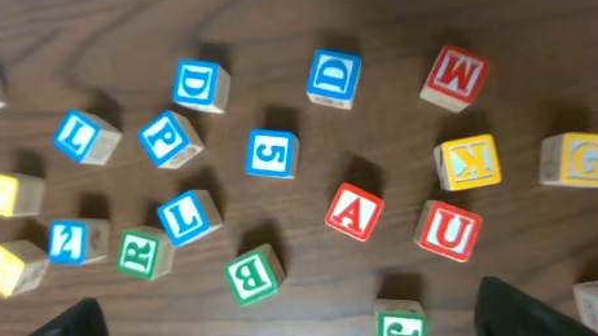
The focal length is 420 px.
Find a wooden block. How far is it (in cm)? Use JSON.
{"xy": [456, 78], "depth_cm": 26.1}
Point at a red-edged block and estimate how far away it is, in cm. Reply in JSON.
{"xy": [355, 208], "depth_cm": 26.8}
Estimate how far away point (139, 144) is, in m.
0.331
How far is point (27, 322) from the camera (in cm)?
34.2
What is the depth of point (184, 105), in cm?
30.3
